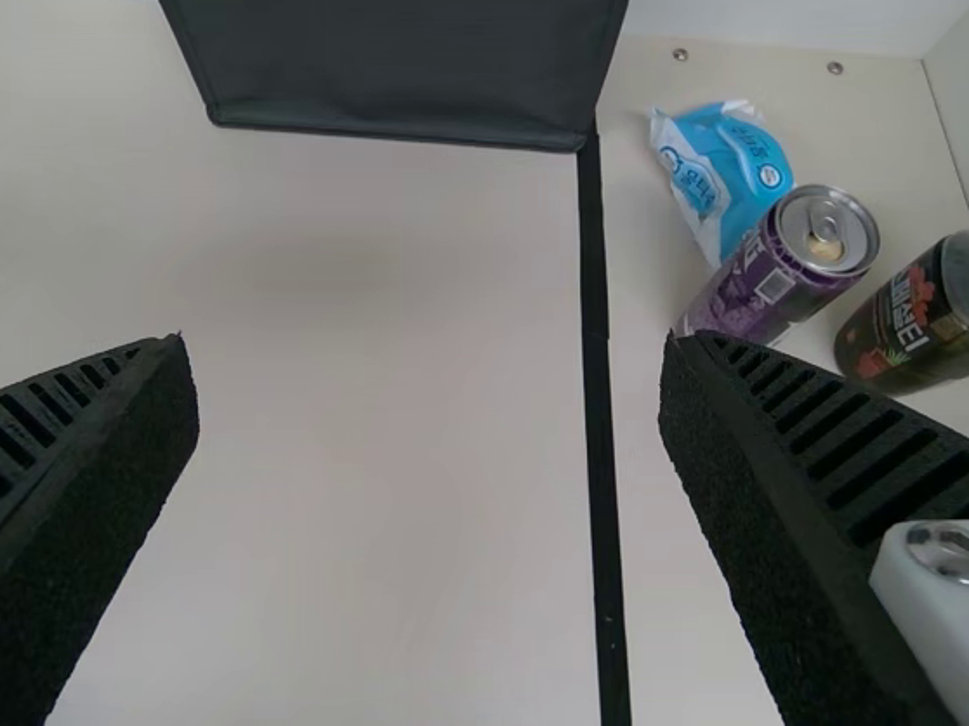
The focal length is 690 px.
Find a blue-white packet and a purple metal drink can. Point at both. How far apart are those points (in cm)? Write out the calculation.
Blue-white packet: pixel (728, 169), depth ≈ 46.9 cm
Purple metal drink can: pixel (813, 244), depth ≈ 33.9 cm
Gap in the image plane ≈ 6.4 cm
Depth gap = 46.9 − 33.9 = 13.0 cm
Straight-line distance = √(gap in the image plane² + depth gap²) = √(6.4² + 13.0²) = 14.5 cm
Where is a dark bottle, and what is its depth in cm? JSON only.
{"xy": [949, 318], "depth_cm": 37.2}
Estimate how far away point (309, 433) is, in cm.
43.1
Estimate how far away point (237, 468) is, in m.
0.419
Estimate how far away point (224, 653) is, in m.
0.376
